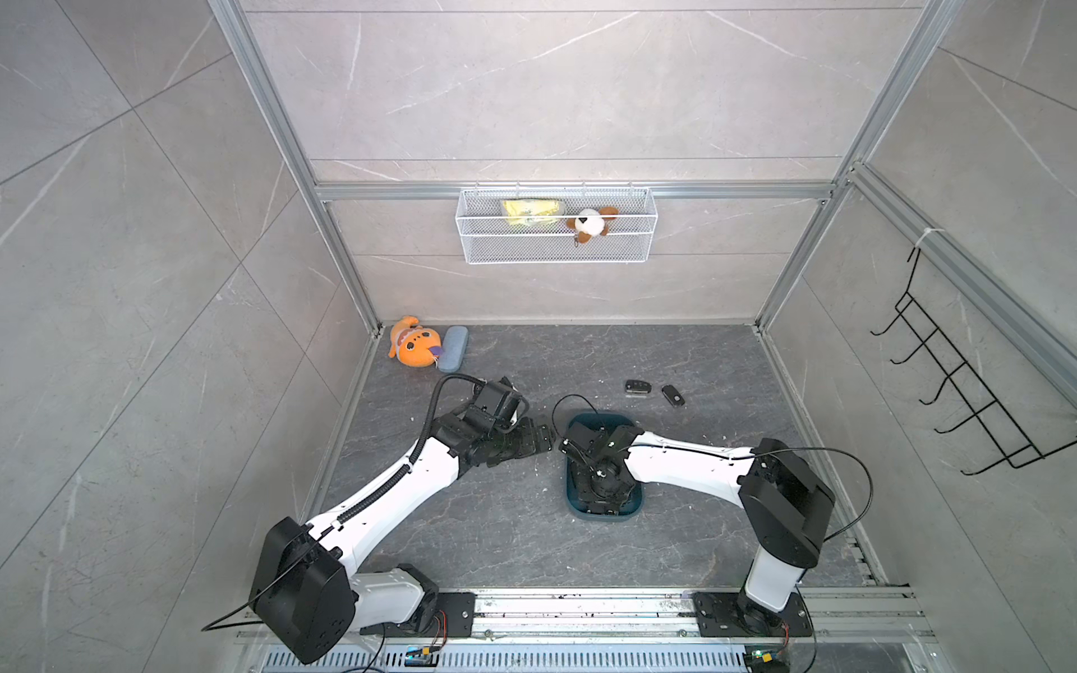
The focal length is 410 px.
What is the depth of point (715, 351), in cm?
116.8
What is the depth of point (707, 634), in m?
0.729
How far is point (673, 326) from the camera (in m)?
1.230
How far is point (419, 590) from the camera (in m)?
0.633
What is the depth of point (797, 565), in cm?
48.4
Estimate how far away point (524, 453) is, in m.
0.715
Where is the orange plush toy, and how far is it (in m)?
(413, 344), 1.070 m
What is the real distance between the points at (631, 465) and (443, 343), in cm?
70.2
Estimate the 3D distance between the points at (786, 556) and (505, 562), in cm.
52.2
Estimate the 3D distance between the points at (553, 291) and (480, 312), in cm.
23.8
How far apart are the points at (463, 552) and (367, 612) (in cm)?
31.6
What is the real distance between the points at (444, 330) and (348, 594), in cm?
83.5
